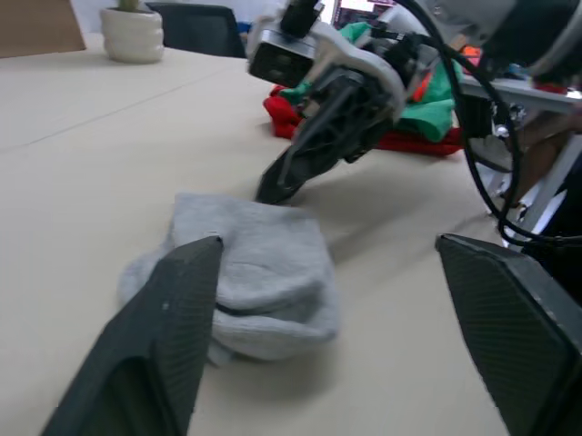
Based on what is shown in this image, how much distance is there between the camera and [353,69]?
0.749 ft

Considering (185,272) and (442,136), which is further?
(442,136)

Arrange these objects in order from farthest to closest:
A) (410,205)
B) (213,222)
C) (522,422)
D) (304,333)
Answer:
(410,205)
(213,222)
(304,333)
(522,422)

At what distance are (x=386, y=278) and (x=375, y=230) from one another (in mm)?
52

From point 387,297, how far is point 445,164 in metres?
0.260

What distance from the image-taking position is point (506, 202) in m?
0.285

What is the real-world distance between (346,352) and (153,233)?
0.135 metres

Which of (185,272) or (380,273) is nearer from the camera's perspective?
(185,272)

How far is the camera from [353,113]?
22.3 centimetres

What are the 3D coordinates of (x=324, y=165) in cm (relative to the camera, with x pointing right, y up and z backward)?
(2.2, 3.4, -22.9)

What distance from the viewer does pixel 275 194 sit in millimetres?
245

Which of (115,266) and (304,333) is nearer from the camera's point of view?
(304,333)

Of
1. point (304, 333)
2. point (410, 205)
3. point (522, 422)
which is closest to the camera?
point (522, 422)

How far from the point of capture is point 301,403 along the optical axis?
0.138 metres

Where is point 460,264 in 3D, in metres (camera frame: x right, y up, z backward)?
(0.042, -0.011, -0.088)

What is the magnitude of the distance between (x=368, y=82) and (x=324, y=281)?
136 mm

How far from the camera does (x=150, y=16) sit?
60.3cm

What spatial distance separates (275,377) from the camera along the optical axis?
14.6 cm

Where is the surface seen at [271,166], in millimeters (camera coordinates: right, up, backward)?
(-13, 36, -250)

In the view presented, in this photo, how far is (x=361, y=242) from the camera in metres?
0.241

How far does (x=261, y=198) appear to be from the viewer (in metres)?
0.251

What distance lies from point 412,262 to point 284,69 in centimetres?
15.8
